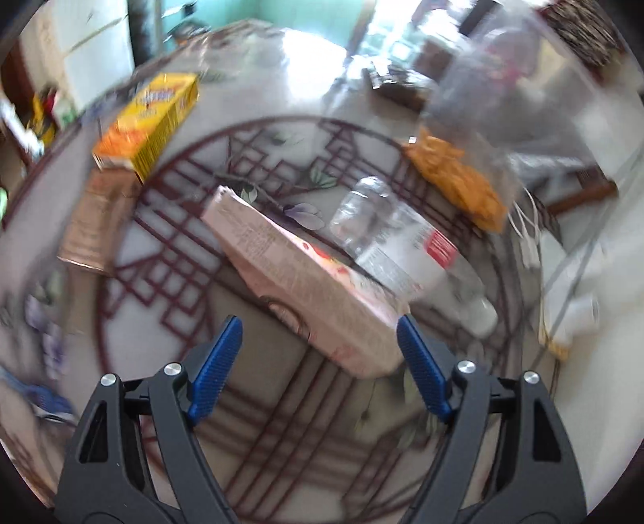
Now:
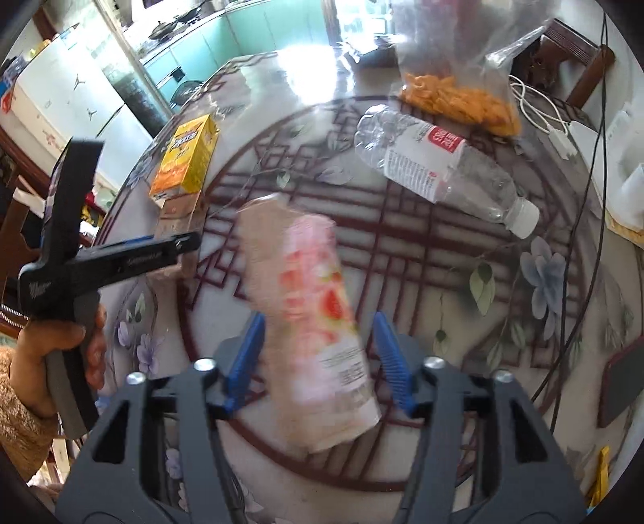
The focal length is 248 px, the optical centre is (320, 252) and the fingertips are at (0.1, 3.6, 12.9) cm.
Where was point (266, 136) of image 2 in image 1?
[246, 130]
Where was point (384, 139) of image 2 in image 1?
[371, 214]
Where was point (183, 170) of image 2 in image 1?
[139, 139]
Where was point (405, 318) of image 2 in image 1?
[337, 394]
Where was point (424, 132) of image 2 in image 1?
[422, 237]
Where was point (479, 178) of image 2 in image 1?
[458, 285]
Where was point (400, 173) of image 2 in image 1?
[380, 272]
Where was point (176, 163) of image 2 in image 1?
[136, 126]
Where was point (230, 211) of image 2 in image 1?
[178, 211]
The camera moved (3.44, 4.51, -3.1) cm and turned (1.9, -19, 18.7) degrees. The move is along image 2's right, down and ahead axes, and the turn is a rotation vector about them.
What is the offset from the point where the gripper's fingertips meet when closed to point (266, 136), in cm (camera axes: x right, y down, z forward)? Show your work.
Same point in image 1: (246, 130)
Lens distortion: too large to triangulate
Estimated depth: about 28.3 cm
Right of the camera: about -6.8 cm
Down from the camera: about -14.6 cm
From the fingertips = (right, down, depth) - fingertips = (-6.8, -14.6, 28.3) - (0.1, 3.6, 12.9) = (-6.9, -18.2, 15.4) cm
Would closing now pinch that exact spot? no
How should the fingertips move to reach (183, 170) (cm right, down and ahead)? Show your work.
Same point in image 1: (139, 139)
Lens distortion: too large to triangulate
Estimated depth: about 23.3 cm
Right of the camera: about -15.2 cm
Down from the camera: about -9.1 cm
From the fingertips = (right, down, depth) - fingertips = (-15.2, -9.1, 23.3) - (0.1, 3.6, 12.9) = (-15.3, -12.7, 10.4) cm
Would closing now pinch that exact spot? no
